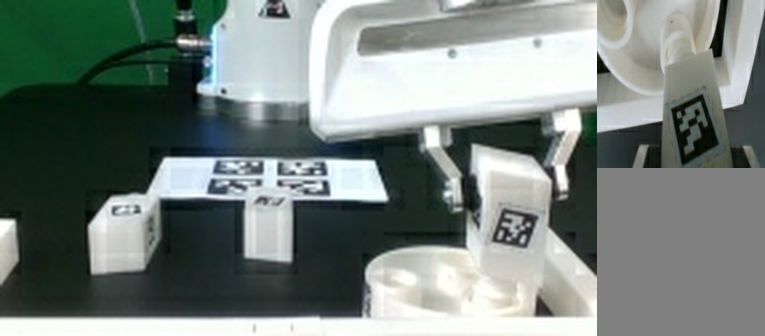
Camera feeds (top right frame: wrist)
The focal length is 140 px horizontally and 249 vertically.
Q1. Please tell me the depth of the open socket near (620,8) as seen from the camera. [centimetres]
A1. 12.7 centimetres.

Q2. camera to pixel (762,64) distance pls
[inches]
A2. 7.0 inches.

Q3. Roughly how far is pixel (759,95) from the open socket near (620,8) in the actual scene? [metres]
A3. 0.190 metres.

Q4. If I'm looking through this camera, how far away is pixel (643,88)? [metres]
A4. 0.134 metres.

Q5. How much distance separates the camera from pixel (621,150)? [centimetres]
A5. 21.0 centimetres.

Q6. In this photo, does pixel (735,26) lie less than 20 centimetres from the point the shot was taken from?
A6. Yes.

